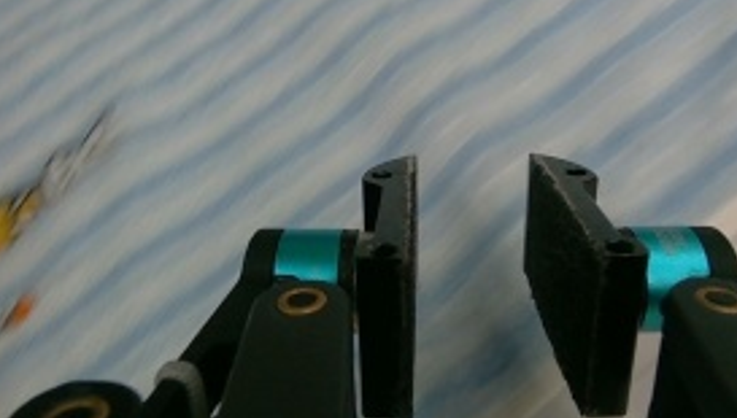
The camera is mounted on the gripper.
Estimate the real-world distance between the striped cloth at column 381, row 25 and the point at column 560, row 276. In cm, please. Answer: ~11.1 centimeters
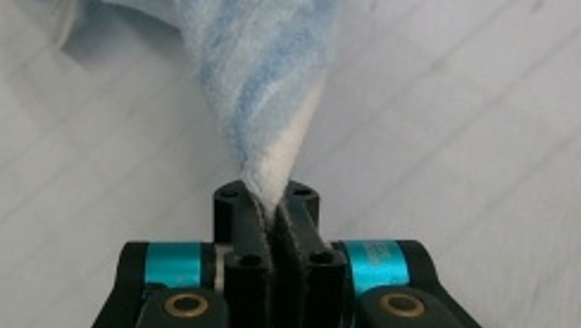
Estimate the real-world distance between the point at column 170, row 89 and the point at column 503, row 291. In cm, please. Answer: ~11.2 centimeters
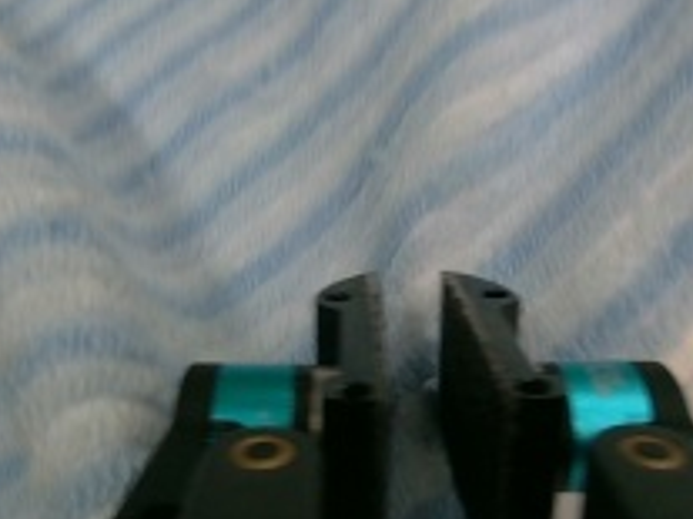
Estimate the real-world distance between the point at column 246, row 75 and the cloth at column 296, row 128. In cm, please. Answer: ~2.3 centimeters
